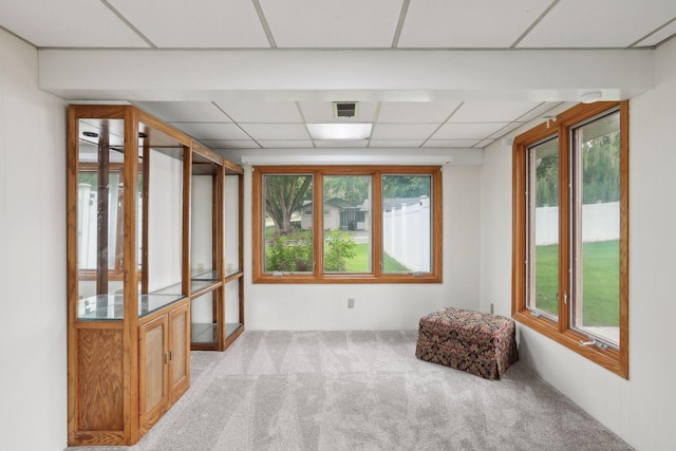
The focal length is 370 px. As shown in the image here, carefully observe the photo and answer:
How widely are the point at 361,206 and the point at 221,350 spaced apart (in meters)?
2.53

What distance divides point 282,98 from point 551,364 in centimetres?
318

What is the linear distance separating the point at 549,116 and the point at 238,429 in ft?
11.5

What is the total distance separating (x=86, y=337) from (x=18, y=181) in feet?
3.41

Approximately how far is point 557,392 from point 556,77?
2.56 m

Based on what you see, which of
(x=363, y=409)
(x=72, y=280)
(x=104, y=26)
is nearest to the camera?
(x=104, y=26)

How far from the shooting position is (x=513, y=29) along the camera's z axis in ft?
6.18

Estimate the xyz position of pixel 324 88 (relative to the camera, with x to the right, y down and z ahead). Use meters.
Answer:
(-0.08, -0.80, 2.14)

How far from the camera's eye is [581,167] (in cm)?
304

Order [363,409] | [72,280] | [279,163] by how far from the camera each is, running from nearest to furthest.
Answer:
[72,280]
[363,409]
[279,163]

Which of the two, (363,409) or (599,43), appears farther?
(363,409)

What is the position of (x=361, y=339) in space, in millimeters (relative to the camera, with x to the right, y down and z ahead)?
(296, 1419, 4578)

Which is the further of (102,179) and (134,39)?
(102,179)

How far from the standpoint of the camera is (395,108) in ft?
10.1

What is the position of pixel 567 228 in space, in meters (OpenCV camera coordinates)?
(1.96, 0.03, 3.13)

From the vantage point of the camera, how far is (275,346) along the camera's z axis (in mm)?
4301

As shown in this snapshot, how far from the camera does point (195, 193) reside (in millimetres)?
4602

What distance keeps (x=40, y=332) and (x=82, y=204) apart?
824 millimetres

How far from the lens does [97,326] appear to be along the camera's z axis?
7.77 ft

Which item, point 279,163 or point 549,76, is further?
point 279,163

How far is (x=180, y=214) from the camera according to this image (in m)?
3.47

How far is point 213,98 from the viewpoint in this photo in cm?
230

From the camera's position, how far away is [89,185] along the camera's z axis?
2.50 meters
